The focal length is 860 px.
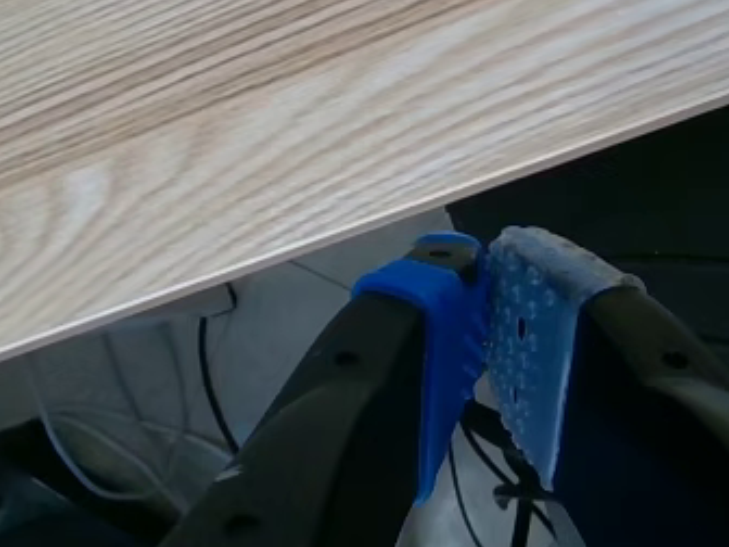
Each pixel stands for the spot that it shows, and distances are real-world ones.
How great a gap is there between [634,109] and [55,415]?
86.3cm

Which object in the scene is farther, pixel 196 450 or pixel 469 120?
pixel 196 450

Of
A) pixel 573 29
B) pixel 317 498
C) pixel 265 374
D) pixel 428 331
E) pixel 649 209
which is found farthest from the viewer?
pixel 265 374

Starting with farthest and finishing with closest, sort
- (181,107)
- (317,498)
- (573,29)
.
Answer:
(181,107) → (573,29) → (317,498)

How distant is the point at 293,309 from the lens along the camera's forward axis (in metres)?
0.858

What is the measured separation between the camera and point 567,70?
6.75 inches

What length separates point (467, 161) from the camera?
177 mm

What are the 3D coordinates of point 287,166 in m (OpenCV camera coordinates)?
(-0.017, -0.024, 0.187)

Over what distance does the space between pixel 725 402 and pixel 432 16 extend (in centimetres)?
12.1

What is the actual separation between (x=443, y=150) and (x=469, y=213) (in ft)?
0.705

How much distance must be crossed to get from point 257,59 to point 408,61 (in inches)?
1.35

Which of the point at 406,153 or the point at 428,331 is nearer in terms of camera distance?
the point at 428,331

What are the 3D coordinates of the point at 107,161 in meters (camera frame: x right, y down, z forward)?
(-0.059, -0.026, 0.198)

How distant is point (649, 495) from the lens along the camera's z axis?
0.287 ft

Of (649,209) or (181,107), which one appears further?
(649,209)

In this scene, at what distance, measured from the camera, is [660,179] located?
36.9 centimetres

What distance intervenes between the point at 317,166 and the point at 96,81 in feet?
0.189

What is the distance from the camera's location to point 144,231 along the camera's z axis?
0.196 m

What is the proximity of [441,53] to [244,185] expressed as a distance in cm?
5.2

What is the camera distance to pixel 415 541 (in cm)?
84.0

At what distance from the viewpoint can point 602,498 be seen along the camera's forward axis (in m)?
0.098

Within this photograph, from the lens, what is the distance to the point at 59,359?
0.921 m

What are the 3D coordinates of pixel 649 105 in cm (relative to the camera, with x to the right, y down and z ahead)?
(5.8, -3.4, 16.7)
